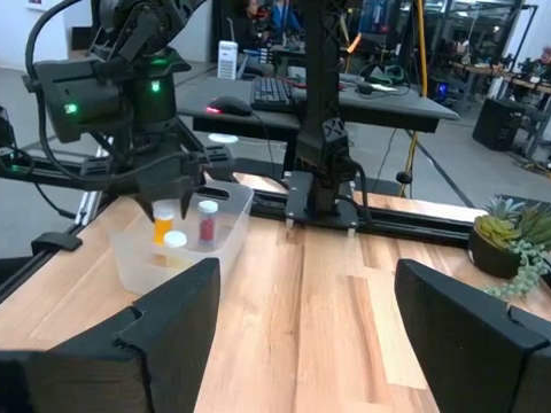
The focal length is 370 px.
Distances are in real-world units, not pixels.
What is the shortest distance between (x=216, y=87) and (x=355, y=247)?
89.0 cm

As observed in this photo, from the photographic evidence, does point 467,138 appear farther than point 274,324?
Yes

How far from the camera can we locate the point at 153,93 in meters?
0.391

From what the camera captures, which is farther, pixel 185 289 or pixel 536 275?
pixel 536 275

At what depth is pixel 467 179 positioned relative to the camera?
3332 millimetres

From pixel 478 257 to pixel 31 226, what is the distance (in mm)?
2061

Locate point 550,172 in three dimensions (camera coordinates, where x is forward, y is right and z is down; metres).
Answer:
(3.702, 2.801, -0.345)

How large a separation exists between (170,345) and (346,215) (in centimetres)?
59.8

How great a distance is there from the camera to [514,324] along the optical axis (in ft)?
0.215

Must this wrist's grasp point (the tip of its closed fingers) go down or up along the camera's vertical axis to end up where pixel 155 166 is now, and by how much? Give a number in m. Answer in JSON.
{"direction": "up", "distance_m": 0.062}

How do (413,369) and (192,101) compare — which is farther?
(192,101)

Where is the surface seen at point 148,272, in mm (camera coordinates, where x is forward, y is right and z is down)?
(434, -149, 78)

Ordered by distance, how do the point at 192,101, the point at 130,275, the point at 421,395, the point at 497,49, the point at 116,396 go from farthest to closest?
1. the point at 497,49
2. the point at 192,101
3. the point at 130,275
4. the point at 421,395
5. the point at 116,396

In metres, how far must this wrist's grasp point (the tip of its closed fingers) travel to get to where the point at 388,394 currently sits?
0.326

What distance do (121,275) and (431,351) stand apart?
42.8cm

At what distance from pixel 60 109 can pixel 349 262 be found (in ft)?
1.393

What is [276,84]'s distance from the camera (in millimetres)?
1295

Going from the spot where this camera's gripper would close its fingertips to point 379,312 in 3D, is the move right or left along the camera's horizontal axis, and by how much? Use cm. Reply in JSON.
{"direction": "right", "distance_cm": 12.3}

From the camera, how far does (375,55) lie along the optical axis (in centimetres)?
133.3

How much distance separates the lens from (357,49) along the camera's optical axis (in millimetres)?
1333

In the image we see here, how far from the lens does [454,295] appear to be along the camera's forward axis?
0.079 metres

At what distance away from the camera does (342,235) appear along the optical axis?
2.081 ft

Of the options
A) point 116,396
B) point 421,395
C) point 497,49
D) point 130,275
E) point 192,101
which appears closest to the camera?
point 116,396

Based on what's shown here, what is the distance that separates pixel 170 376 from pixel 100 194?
0.593 m

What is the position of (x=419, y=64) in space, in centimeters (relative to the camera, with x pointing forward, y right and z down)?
(124.8, 49.0, -48.2)

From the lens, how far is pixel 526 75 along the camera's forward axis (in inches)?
164.79

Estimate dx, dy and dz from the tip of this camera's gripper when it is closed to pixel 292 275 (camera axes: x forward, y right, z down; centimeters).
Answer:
(41.0, 1.2, 7.9)
